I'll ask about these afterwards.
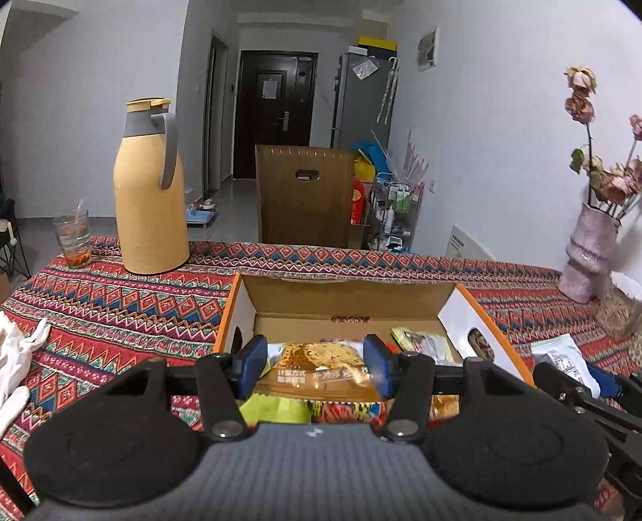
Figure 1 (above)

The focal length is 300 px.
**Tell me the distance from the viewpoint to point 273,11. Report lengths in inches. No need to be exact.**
123

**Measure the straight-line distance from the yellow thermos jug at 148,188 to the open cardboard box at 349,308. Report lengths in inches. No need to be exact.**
15

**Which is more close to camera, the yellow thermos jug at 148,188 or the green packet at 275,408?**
green packet

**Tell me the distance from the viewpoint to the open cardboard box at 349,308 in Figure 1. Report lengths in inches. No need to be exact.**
17

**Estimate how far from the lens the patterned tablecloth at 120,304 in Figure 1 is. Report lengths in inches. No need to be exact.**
16

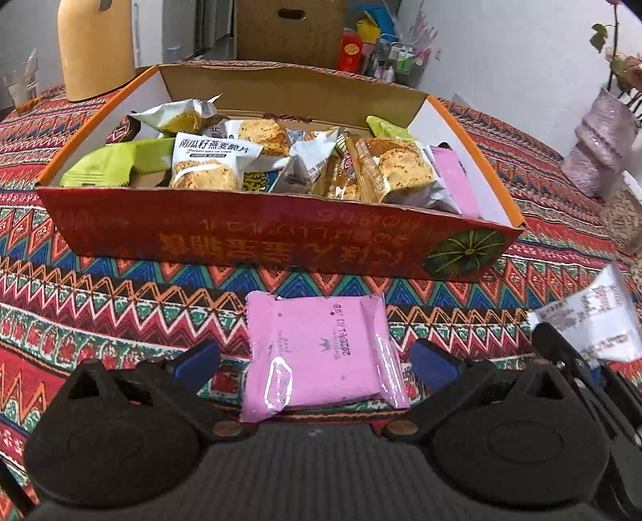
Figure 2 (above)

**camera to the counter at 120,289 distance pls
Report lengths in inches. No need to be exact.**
7

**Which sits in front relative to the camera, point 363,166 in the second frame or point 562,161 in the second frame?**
point 363,166 in the second frame

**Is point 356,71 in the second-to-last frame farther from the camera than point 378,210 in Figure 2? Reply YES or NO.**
YES

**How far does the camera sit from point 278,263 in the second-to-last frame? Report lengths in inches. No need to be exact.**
23

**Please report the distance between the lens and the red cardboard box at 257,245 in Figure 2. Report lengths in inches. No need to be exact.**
7

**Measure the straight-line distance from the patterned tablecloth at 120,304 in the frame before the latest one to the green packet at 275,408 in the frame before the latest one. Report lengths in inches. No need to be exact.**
13

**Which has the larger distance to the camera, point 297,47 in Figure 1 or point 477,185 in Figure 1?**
point 297,47 in Figure 1

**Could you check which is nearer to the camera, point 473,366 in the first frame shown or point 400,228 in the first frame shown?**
point 473,366 in the first frame shown

